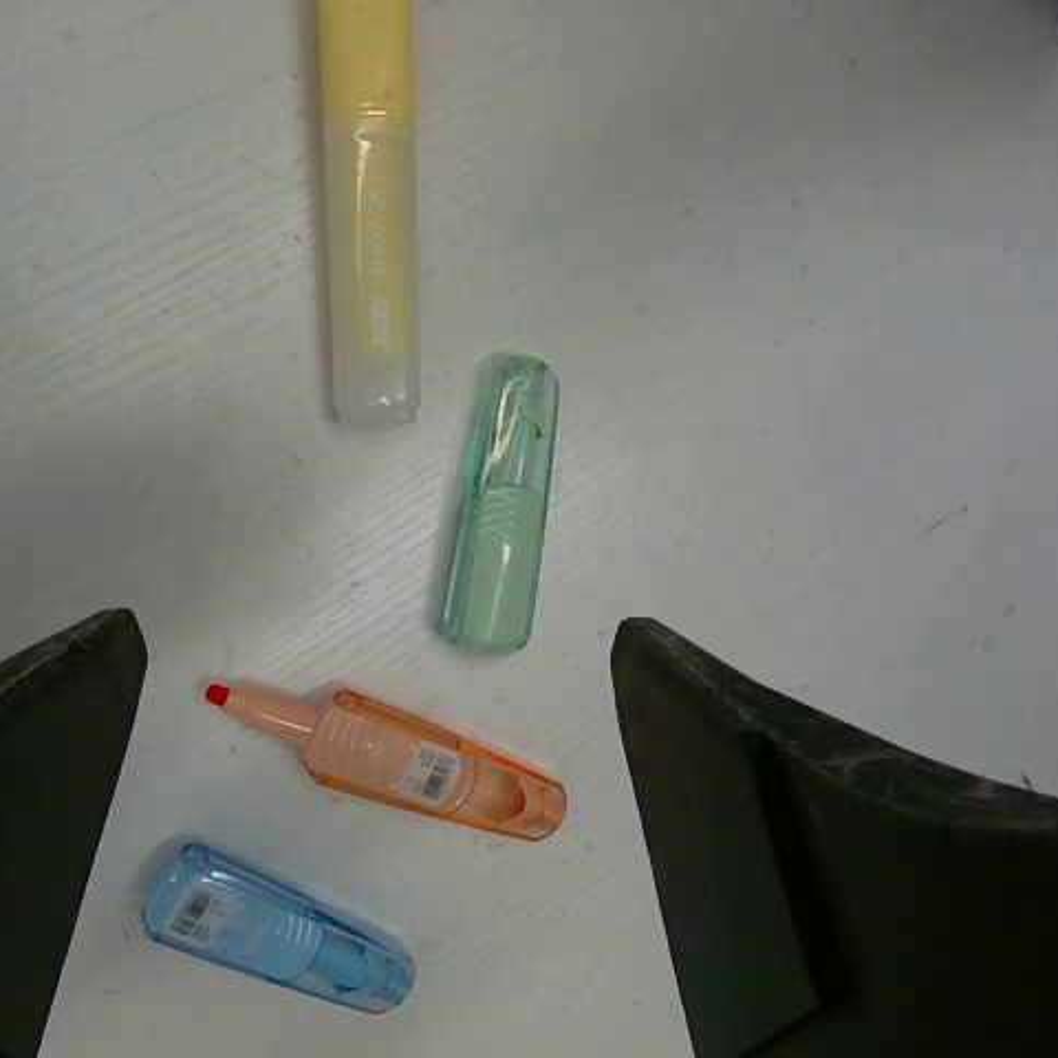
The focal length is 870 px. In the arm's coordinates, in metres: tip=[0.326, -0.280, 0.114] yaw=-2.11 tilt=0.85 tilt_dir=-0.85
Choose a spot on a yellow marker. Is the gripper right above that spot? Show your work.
Yellow marker: at (369, 54)
Spot straight below the gripper: (272, 569)
Error right in the image ≈ 0.020 m
Error up in the image ≈ 0.130 m
Image right, in the arm's axes = (cos(yaw), sin(yaw)) = (cos(-2.11), sin(-2.11)) = (-0.513, -0.858)
Image up, in the arm's axes = (-sin(yaw), cos(yaw)) = (0.858, -0.513)
Move = error right × image right + error up × image up = 0.020 × (-0.513, -0.858) + 0.130 × (0.858, -0.513) = (0.101, -0.084) m
Goal = tip + move = (0.326, -0.280) + (0.101, -0.084) = (0.427, -0.364) m
Distance to move = √(0.101² + (-0.084)²) = 0.131 m
Lined up (within 0.02 m)? 0.131 ≥ 0.02, so no
